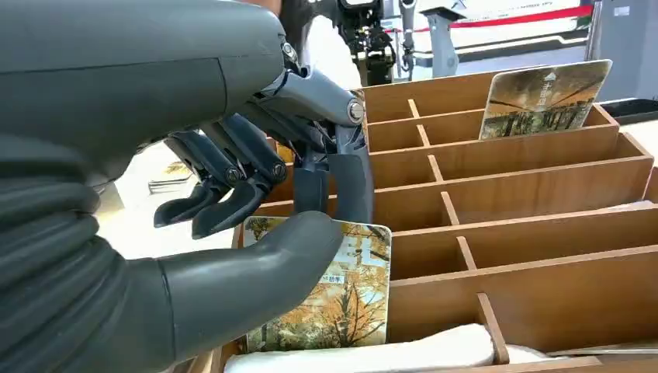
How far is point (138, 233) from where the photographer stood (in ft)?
1.213

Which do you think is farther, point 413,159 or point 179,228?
point 179,228

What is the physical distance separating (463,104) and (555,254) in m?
0.126

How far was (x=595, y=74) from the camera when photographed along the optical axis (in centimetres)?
17.9

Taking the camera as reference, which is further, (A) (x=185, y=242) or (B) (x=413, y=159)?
(A) (x=185, y=242)

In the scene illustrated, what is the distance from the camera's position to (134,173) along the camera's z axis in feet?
1.459

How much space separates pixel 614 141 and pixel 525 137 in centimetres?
5.1

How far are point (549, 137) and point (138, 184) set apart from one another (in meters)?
0.469

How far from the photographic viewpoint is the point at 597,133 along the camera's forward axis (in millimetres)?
192

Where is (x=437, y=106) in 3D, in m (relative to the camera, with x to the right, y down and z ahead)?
(0.074, -0.058, 0.239)

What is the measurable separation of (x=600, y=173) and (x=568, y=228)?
0.058 m

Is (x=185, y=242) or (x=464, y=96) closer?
(x=464, y=96)

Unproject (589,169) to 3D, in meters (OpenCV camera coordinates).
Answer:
(0.138, -0.010, 0.178)

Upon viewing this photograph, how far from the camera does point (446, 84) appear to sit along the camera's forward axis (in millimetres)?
236

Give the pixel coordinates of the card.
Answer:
(326, 292)

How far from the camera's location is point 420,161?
0.199m

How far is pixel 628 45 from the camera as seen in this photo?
116.9cm

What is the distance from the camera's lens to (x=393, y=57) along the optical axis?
6.362ft
